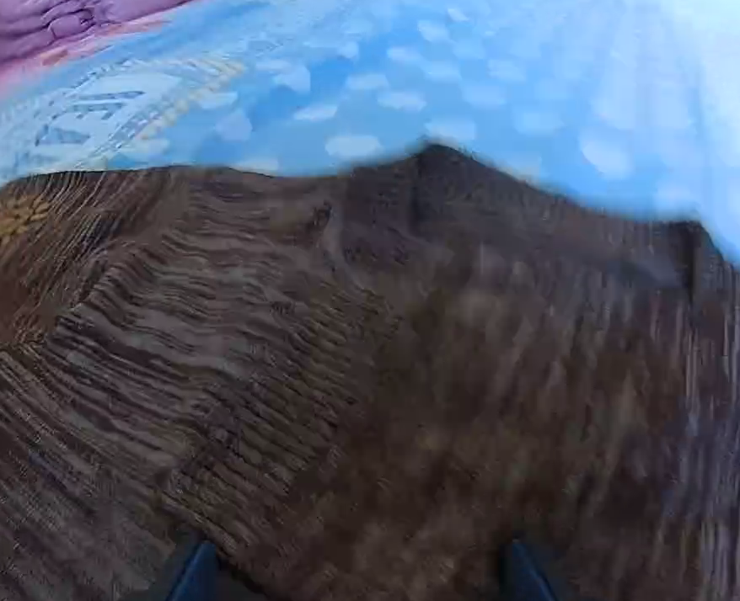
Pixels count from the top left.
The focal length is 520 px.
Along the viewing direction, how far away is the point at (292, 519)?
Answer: ~11.6 cm.
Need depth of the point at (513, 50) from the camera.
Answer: ~42.9 cm.
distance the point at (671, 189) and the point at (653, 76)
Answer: ~25.6 cm.
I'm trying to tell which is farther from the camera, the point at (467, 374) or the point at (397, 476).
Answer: The point at (467, 374).
